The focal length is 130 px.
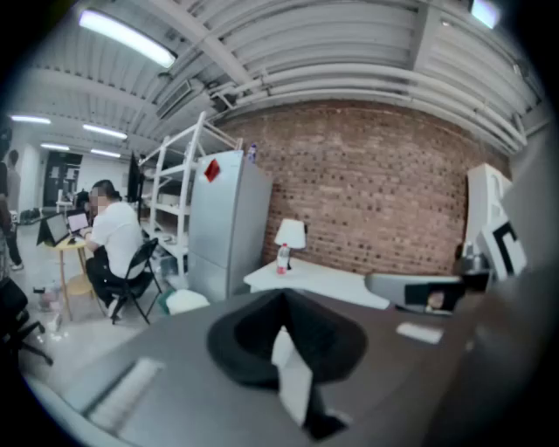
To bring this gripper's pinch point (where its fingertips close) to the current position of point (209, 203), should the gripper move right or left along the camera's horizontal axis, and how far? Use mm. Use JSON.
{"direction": "left", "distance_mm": 554}

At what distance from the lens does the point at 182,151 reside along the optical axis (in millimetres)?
1557

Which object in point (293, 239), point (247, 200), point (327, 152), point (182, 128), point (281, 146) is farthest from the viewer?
point (182, 128)

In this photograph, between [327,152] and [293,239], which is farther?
[327,152]

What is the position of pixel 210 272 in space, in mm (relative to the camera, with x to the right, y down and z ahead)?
(-553, 393, 938)

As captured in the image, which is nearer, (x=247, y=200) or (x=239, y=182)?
(x=239, y=182)

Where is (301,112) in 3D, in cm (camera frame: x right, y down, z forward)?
(24.6, -130.5, 126.2)

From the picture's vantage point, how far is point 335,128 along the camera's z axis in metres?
1.129

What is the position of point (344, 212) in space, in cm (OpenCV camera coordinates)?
(58.1, -9.9, 113.0)

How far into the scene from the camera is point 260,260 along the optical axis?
4.550 feet

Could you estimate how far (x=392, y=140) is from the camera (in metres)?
0.921

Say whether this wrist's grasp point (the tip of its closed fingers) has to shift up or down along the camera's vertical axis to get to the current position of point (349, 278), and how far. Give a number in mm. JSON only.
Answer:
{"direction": "down", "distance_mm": 362}

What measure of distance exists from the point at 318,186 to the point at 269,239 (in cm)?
74.8

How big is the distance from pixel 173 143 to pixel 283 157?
1.449 metres

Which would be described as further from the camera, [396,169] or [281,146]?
[281,146]

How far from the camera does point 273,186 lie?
54.86 inches

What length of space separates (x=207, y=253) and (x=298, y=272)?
2.330 ft

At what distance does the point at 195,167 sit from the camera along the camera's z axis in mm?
1056

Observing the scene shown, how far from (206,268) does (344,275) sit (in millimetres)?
1099

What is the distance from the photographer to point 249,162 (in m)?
0.917

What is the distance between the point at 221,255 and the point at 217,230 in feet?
0.584

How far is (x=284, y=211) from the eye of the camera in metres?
1.348

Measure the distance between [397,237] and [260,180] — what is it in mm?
1336

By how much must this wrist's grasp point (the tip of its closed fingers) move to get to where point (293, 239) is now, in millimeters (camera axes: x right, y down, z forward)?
(71, 52, 730)

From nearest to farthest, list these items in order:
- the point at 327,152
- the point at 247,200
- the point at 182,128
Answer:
the point at 247,200 < the point at 327,152 < the point at 182,128

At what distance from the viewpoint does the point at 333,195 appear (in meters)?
1.165

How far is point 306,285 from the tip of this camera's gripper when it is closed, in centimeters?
71.0
